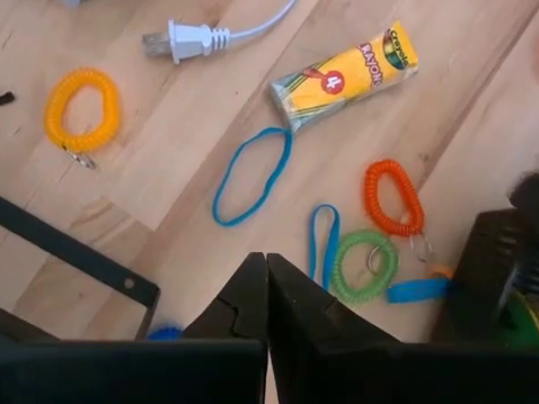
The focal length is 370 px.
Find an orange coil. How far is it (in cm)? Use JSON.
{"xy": [381, 168], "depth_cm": 25.4}
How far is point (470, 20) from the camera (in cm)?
26.6
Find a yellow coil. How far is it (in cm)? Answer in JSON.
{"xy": [86, 77], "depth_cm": 23.3}
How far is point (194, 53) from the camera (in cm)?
23.0
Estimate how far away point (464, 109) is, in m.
0.27
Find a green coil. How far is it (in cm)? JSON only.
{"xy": [352, 296], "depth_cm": 25.5}
